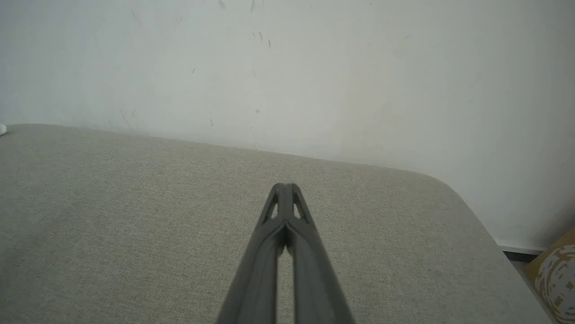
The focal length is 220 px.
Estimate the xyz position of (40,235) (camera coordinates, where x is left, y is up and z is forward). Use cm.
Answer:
(28.3, -8.6, 24.1)

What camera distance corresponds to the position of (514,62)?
415 millimetres

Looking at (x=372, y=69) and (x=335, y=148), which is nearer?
(x=372, y=69)

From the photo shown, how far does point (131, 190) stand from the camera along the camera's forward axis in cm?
31.4

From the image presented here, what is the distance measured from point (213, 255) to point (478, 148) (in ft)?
2.06

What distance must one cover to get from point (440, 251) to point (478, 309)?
7.4 cm

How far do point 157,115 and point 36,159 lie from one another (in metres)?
0.28

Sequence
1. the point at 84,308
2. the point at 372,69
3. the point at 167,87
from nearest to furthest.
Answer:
the point at 84,308, the point at 372,69, the point at 167,87

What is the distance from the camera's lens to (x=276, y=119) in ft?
1.81

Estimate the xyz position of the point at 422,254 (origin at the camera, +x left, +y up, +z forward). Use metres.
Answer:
(-0.177, -0.120, 0.281)

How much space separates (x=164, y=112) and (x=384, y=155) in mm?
588

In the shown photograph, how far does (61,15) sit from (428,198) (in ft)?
2.87

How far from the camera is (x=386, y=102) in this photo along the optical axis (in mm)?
495

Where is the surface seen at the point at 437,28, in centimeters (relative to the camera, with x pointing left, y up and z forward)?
(-28.6, 24.9, 40.6)

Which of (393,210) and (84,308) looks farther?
(393,210)

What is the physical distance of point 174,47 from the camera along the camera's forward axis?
490 mm

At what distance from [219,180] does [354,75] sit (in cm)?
35.1

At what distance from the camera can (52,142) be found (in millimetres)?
421

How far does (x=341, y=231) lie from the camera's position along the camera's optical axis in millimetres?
294

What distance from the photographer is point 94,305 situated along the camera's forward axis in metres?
0.19

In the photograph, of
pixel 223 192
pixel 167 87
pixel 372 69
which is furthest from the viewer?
pixel 167 87

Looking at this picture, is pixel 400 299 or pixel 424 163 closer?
pixel 400 299

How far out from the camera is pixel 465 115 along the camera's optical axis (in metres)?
0.48
